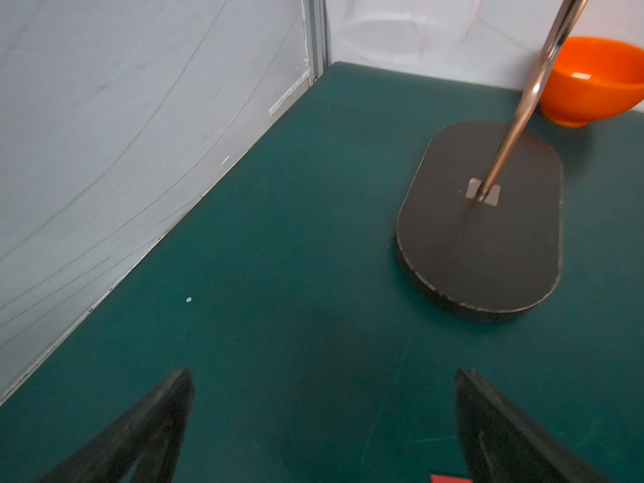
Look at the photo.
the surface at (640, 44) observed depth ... 0.296 metres
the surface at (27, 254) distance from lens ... 0.195 metres
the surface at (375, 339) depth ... 0.191 metres
